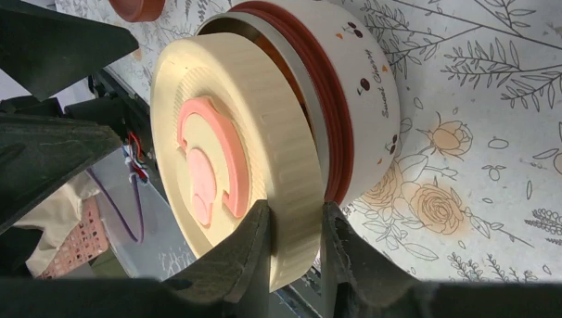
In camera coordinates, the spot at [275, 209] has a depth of 13.3cm.
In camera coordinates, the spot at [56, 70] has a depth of 24.5cm.
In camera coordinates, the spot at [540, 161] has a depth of 14.9cm.
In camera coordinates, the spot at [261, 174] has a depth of 14.1cm.
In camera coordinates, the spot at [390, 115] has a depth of 17.7cm.
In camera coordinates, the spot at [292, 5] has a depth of 17.8cm.
